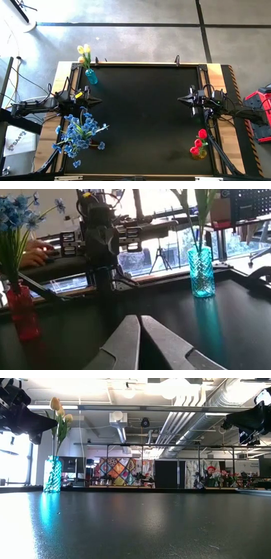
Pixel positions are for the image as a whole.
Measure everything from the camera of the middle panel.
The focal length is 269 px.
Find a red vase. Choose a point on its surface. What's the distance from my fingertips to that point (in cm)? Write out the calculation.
Where the fingertips would meet: at (143, 327), depth ≈ 10.9 cm
Red vase: at (22, 311), depth ≈ 59.6 cm
Ahead = object depth - fingertip depth = 59.6 - 10.9 = 48.7 cm
Right of the fingertips ≈ -22.0 cm
Down from the fingertips ≈ 4.9 cm
Straight-line distance = √(ahead² + right² + down²) = √(48.7² + (-22.0)² + 4.9²) = 53.7 cm
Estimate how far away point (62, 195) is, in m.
3.229
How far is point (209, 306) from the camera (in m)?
0.604
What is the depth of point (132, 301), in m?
0.723
